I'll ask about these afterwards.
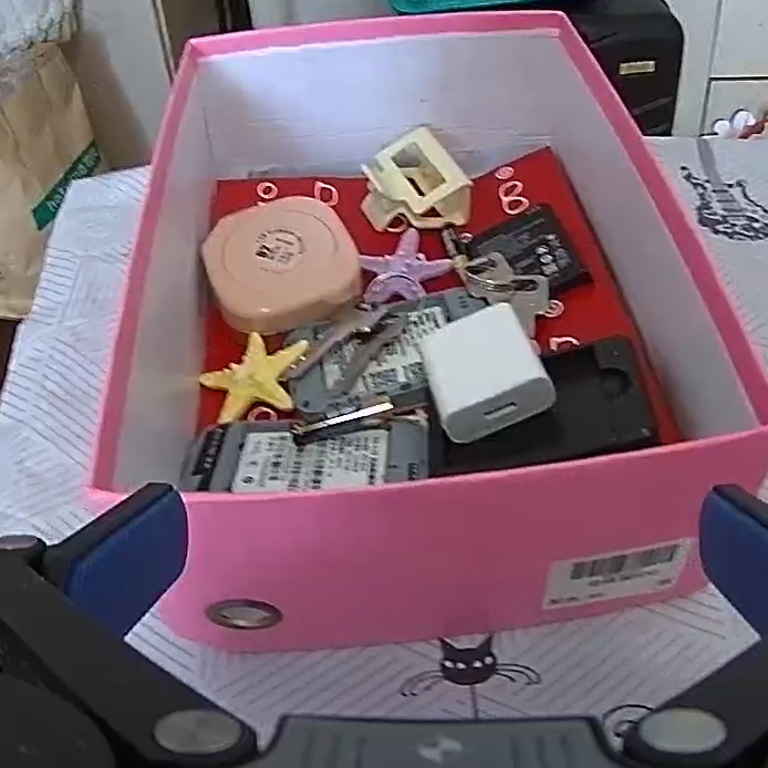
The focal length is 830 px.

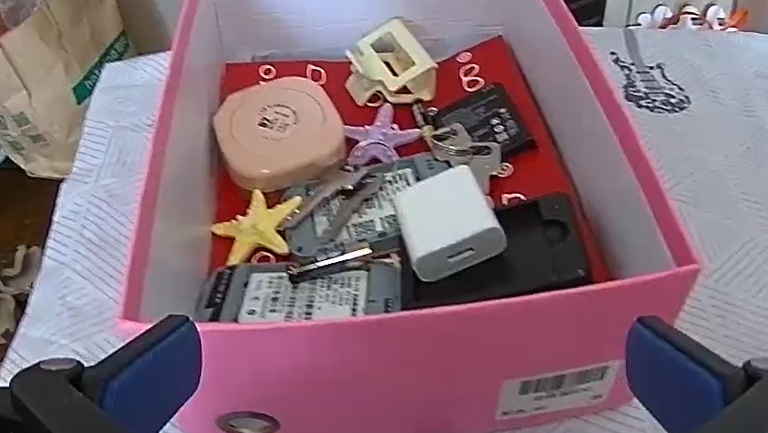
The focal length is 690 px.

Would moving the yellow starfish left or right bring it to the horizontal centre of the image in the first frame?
Right.
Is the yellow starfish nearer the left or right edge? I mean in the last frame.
Left.
